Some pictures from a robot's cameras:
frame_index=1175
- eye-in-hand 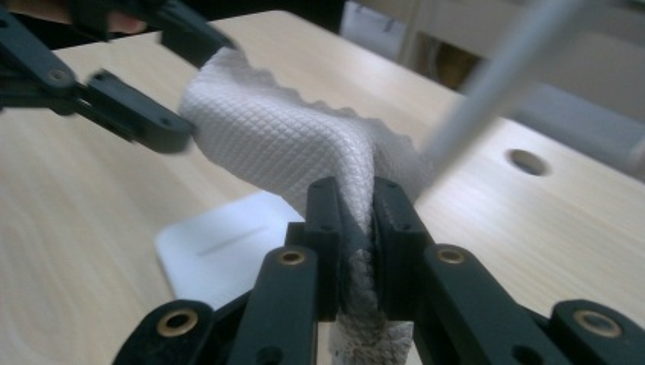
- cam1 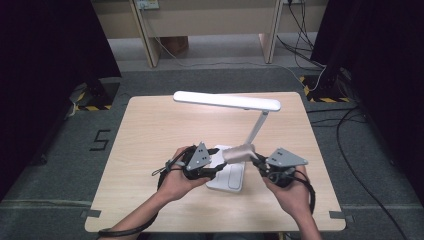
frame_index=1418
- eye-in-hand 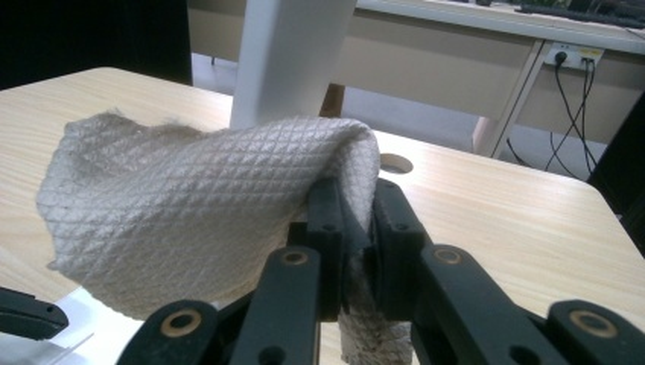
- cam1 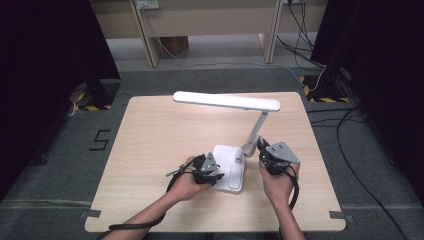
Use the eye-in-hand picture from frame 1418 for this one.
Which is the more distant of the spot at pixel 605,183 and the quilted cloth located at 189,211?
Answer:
The spot at pixel 605,183.
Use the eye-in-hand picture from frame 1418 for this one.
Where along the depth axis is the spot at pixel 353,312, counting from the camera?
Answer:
About 7.9 cm.
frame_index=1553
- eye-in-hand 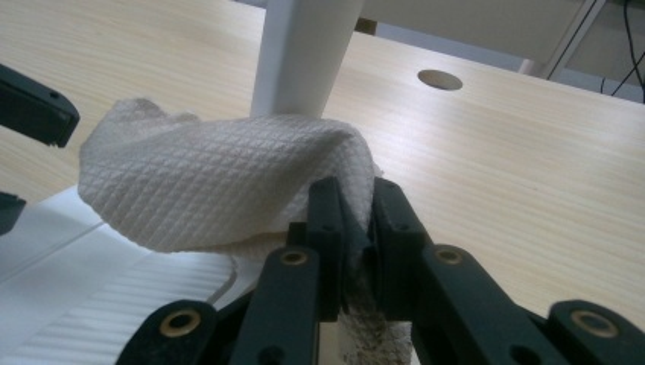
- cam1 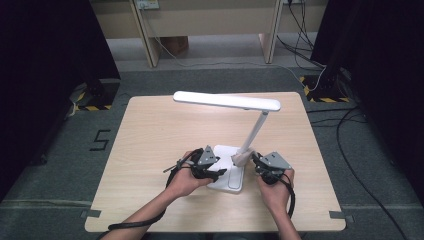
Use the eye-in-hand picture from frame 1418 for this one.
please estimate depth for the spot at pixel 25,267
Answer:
About 23.3 cm.
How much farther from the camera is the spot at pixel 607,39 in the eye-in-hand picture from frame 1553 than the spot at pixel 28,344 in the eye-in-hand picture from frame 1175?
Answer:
101.2 cm.
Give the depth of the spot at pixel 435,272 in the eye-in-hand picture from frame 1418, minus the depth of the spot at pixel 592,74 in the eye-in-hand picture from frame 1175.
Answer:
-120.8 cm.
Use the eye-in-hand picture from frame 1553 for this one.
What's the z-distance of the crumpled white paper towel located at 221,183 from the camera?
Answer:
About 9.1 cm.
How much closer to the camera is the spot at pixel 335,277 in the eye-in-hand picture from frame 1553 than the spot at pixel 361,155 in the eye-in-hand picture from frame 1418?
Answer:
2.6 cm.
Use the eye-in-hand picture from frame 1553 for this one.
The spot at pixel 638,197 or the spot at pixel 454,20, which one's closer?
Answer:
The spot at pixel 638,197.
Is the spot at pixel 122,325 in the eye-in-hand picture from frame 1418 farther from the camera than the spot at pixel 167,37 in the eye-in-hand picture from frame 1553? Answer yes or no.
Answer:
No.
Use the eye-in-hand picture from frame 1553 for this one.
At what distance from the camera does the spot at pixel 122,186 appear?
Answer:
About 8.6 cm.
